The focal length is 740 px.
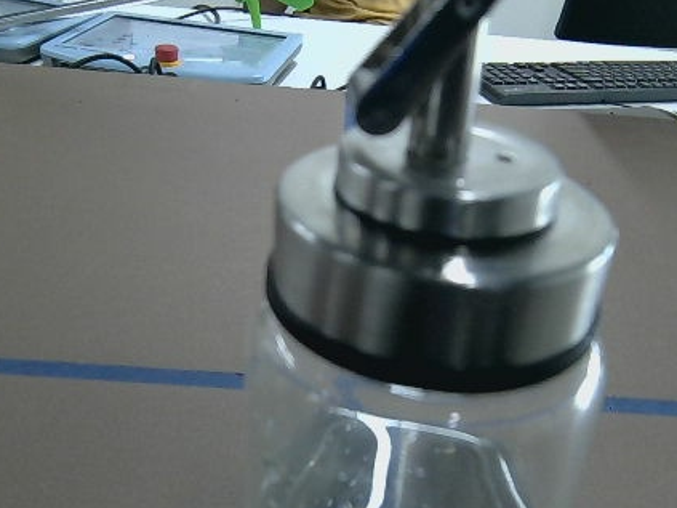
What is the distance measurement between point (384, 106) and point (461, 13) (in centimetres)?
1.5

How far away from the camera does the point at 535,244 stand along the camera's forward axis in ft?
0.34

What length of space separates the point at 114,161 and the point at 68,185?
0.148 ft

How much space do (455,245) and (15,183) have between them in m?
0.43

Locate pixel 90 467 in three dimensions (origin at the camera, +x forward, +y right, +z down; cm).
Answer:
(27.2, -9.2, 7.9)

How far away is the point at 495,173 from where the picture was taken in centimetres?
10.3

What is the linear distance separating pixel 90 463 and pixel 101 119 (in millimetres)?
354

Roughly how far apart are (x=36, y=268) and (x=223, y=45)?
71.5 centimetres

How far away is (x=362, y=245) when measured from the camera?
99mm

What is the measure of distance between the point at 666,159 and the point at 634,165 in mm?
37

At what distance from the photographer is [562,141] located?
0.61 metres

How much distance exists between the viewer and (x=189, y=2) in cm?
140.2

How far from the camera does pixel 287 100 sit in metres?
0.64

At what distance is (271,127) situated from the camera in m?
0.58

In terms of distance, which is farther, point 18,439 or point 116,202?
point 116,202

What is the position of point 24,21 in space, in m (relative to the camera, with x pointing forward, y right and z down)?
(0.977, -0.407, -0.301)

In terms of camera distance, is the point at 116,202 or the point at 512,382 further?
the point at 116,202

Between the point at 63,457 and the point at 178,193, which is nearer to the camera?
the point at 63,457

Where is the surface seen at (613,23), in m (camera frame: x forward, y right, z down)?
(0.759, 0.278, -0.233)

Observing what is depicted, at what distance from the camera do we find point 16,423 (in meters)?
0.29

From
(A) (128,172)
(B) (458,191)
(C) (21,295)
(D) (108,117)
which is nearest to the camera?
(B) (458,191)

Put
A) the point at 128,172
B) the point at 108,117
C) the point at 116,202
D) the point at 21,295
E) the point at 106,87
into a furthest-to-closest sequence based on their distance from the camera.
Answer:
the point at 106,87, the point at 108,117, the point at 128,172, the point at 116,202, the point at 21,295

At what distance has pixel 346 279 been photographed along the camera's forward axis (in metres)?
0.10
